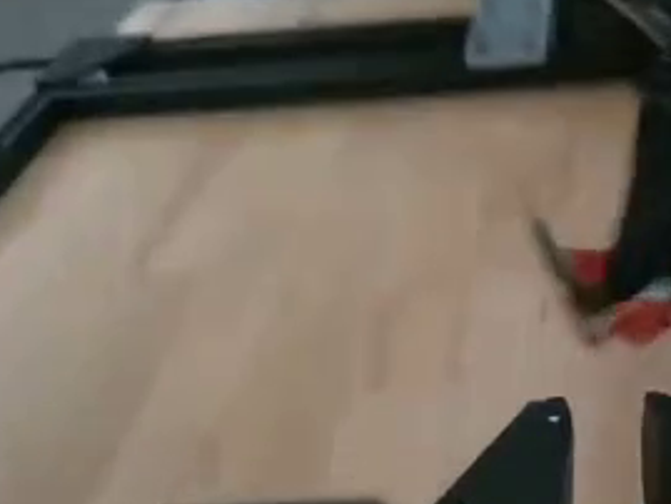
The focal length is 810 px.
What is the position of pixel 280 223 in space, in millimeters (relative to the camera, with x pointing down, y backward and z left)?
(-15, -450, 27)

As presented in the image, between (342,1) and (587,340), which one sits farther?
(342,1)

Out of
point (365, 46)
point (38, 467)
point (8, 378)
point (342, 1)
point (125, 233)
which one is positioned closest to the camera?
point (38, 467)

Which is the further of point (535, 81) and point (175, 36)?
point (175, 36)

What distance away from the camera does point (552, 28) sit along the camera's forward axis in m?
0.486

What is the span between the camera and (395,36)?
1.780 feet

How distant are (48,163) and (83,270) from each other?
123 millimetres

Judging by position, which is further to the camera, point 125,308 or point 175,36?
point 175,36

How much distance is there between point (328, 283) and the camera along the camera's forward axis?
405mm

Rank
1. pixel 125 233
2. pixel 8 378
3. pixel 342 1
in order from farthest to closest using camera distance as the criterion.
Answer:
pixel 342 1 → pixel 125 233 → pixel 8 378

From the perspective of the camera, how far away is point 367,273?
0.402 metres

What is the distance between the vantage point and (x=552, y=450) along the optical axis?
8.2cm

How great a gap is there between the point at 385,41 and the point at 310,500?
32.8 centimetres

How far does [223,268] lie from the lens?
0.434 metres

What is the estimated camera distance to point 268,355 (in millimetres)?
379

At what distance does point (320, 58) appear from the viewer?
0.547 m

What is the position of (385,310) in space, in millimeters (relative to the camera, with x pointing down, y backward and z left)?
(27, -379, -24)

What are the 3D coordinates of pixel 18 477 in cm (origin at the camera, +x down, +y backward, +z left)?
(9.3, -36.5, 12.6)

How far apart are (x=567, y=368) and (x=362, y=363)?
90 millimetres

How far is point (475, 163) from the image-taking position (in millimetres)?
446

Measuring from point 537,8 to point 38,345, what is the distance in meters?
0.343

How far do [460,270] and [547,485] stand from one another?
31.5cm

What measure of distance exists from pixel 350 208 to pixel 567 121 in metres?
0.135
